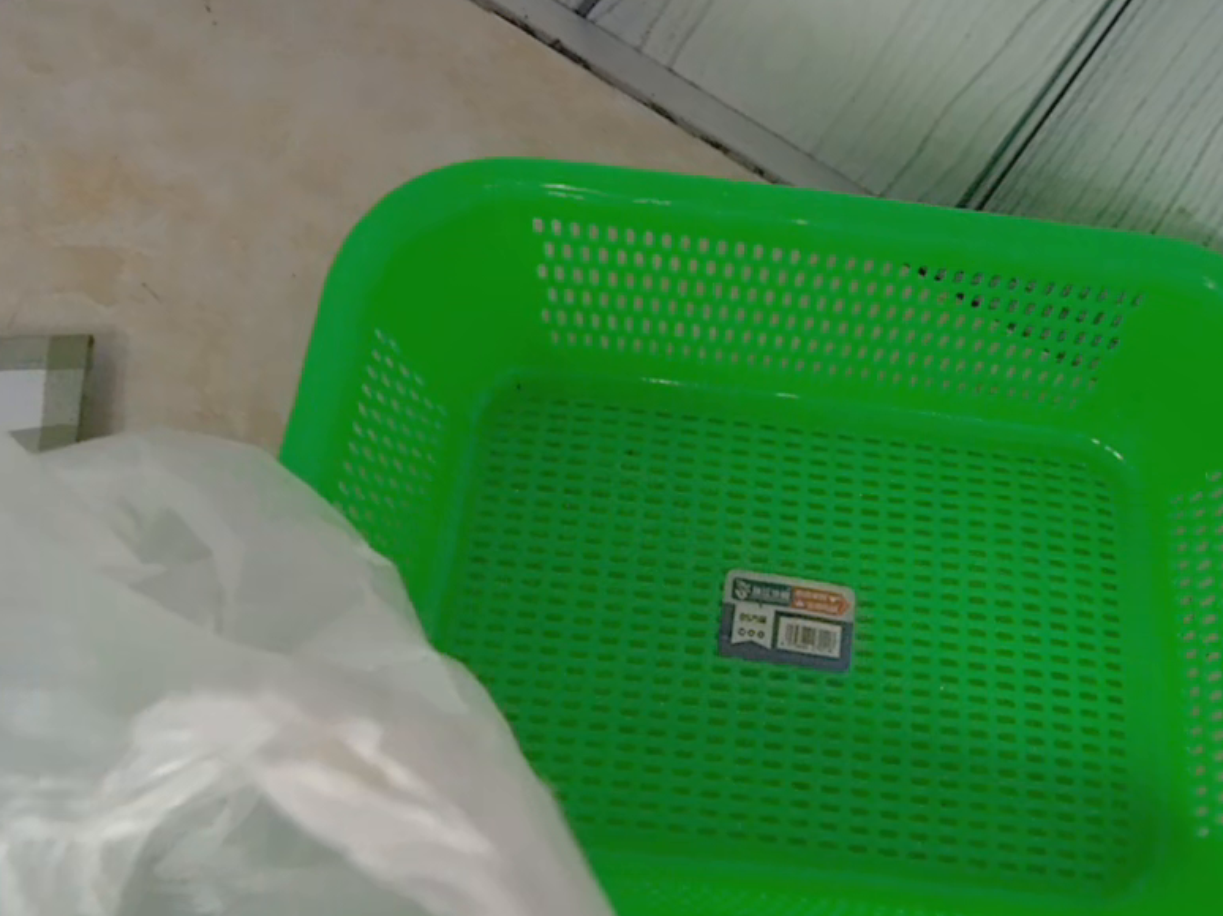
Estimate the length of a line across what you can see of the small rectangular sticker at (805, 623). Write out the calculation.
Physical size: about 5.5 cm
Opposite edges: (720, 612), (853, 630)
Size in pixels = sqrt((853 - 720)^2 + (630 - 612)^2) = 134 px
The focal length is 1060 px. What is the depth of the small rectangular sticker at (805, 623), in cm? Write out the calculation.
Depth = focal length * physical size / size in pixels = 1060 * 5.5 / 134 = 43.5 cm
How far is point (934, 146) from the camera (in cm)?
50.3
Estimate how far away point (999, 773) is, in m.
0.42
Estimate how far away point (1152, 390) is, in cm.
43.2
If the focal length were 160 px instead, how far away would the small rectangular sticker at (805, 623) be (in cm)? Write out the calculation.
Depth = focal length * physical size / size in pixels = 160 * 5.5 / 134 = 6.6 cm
